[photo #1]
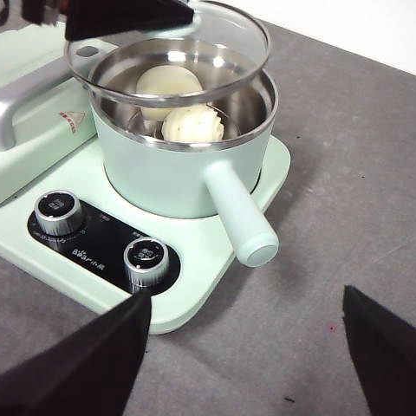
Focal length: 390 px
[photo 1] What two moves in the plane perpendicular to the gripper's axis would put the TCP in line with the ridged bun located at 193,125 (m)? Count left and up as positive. (0.046, 0.016)
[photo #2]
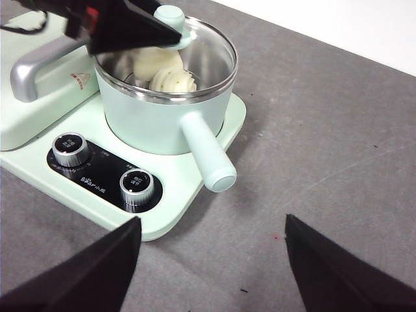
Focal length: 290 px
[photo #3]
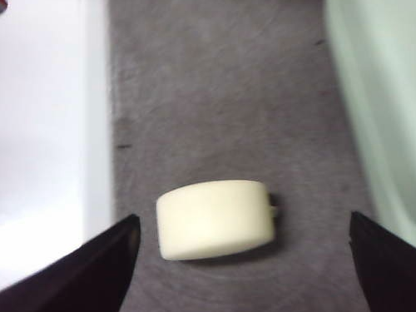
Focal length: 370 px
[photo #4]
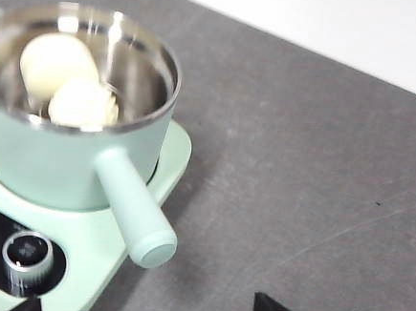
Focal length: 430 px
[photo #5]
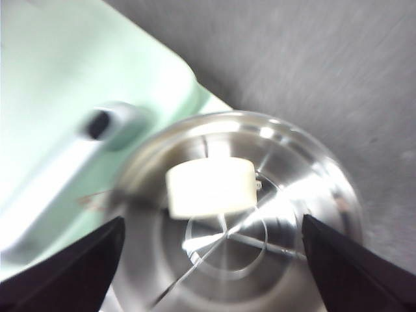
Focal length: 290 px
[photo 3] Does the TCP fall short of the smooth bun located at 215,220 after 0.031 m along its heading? yes
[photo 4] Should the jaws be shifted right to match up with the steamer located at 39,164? no
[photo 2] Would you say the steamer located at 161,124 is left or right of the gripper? left
